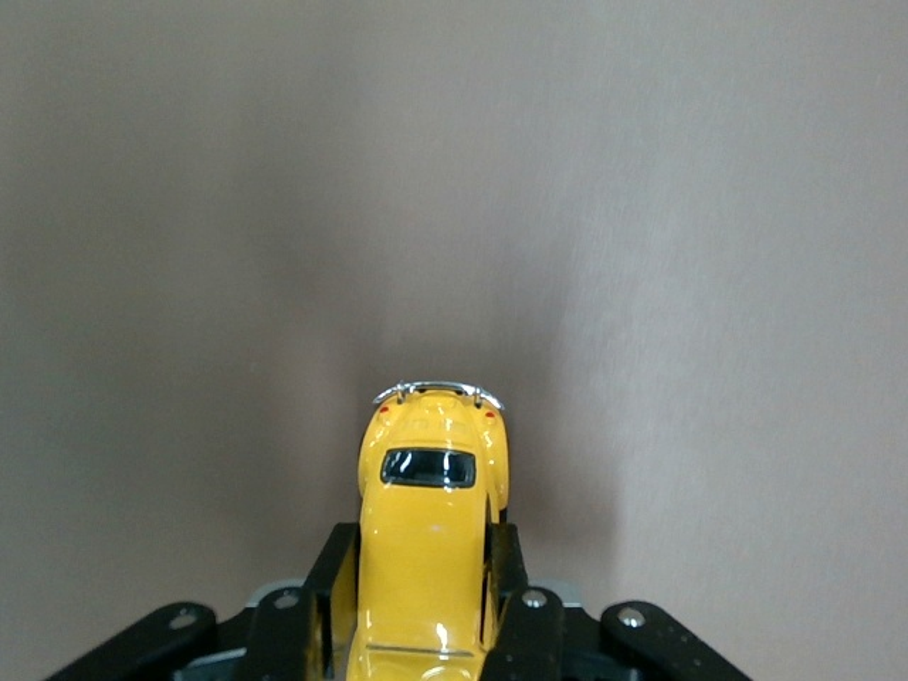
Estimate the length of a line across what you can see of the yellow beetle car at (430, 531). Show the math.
Real span ≈ 3.5 cm
Edges: (361, 528), (488, 535)
Span in the image = √((488 − 361)² + (535 − 528)²) = 127 px
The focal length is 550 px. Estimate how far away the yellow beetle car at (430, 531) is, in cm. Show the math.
Depth = focal length × real span ÷ span in the image = 550 × 3.5 ÷ 127 = 15.2 cm
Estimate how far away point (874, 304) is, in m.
0.161
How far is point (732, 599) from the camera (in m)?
0.165
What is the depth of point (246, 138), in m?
0.182
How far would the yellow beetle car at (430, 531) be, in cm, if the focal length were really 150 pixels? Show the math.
Depth = focal length × real span ÷ span in the image = 150 × 3.5 ÷ 127 = 4.1 cm
